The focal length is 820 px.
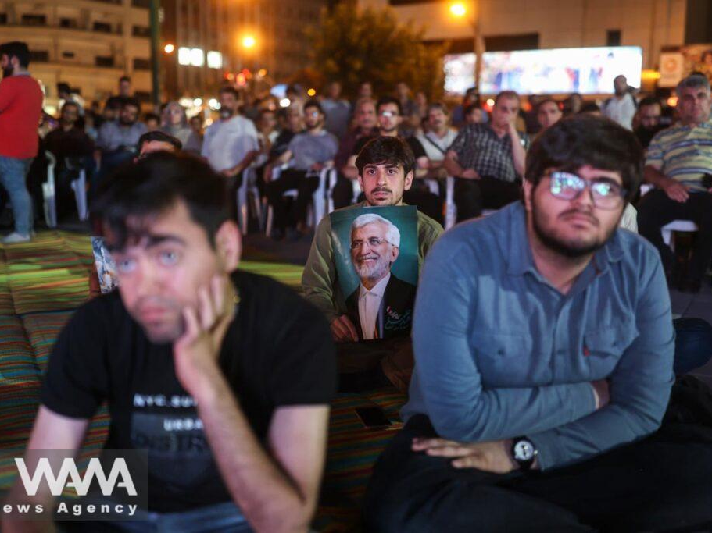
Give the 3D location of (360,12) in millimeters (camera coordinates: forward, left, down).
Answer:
(31097, -177, -9606)

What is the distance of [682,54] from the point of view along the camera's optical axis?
23.8 meters

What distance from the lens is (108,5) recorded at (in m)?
66.5

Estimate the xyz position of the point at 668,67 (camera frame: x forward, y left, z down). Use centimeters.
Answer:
(2442, -925, -590)

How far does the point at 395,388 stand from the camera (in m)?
3.91

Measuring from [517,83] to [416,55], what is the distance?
4425 mm

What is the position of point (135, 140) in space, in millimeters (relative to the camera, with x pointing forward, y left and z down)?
(11065, 2974, -1698)

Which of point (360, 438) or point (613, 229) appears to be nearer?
point (613, 229)

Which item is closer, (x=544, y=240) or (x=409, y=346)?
(x=544, y=240)

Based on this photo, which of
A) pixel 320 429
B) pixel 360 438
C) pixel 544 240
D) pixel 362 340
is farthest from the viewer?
pixel 362 340

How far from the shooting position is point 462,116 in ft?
54.6

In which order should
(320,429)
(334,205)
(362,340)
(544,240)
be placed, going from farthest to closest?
(334,205) → (362,340) → (544,240) → (320,429)

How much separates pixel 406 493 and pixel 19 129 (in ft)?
24.1

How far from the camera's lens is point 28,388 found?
3.91 meters

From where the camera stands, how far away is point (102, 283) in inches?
144

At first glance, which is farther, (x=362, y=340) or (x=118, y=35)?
(x=118, y=35)

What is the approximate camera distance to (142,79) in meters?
71.9

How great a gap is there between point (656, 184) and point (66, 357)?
5.98 metres

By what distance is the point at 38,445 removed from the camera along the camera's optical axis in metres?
1.64

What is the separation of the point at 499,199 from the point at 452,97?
26.1 metres

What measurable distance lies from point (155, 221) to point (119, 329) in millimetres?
278

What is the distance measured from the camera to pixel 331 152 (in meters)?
9.80

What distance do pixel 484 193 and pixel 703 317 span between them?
2.65m
